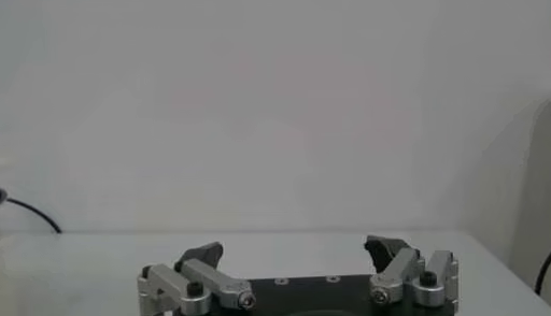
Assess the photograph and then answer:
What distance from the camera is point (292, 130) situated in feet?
1.885

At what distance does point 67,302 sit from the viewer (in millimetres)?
418

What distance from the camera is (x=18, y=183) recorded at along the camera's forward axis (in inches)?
25.66

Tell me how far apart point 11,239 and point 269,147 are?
499mm

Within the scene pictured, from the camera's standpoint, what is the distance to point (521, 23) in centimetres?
50.9

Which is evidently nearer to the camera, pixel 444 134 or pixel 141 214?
pixel 444 134

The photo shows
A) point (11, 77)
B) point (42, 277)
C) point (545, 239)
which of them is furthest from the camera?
point (11, 77)

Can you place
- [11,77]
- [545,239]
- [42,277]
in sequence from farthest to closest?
[11,77] → [545,239] → [42,277]

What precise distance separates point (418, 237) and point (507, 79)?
0.897 feet

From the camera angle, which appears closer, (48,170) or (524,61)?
(524,61)

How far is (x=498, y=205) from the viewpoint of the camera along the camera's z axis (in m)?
0.564

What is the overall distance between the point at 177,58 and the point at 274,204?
288mm

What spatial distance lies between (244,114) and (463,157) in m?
0.353

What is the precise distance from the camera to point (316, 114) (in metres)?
0.565

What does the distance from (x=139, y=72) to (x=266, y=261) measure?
0.364m

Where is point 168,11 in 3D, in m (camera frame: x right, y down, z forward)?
(-0.167, -0.229, 0.556)

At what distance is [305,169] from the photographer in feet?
1.923

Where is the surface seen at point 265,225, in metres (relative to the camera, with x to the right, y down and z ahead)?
(-0.018, 0.117, 0.615)

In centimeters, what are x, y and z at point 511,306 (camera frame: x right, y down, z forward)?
(25.0, 15.8, 36.8)

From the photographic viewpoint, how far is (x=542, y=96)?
52.4cm

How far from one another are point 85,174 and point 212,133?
0.822 ft

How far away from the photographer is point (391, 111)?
553mm
